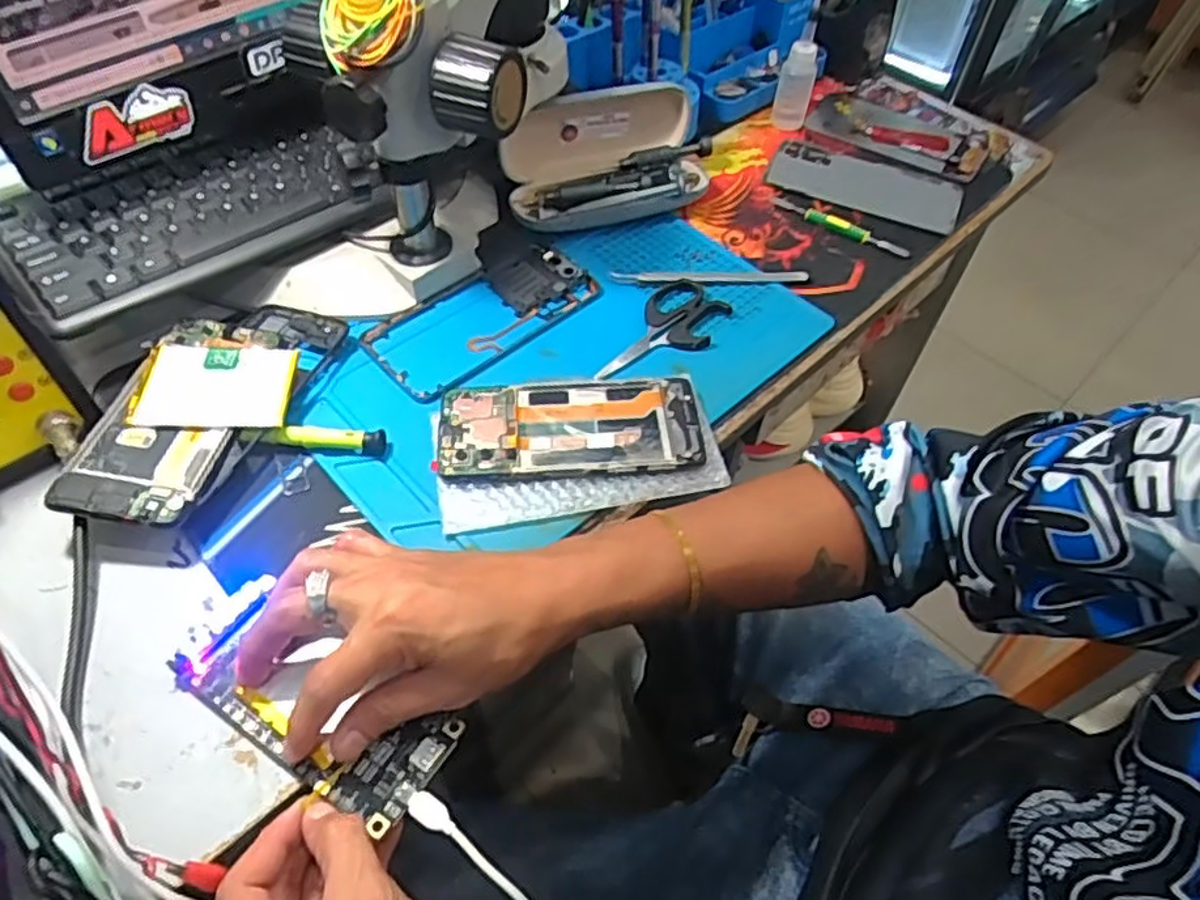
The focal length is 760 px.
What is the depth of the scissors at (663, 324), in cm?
53.4
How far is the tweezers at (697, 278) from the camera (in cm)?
57.4
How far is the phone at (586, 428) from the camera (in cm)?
47.8
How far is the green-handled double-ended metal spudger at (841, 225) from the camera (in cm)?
61.8
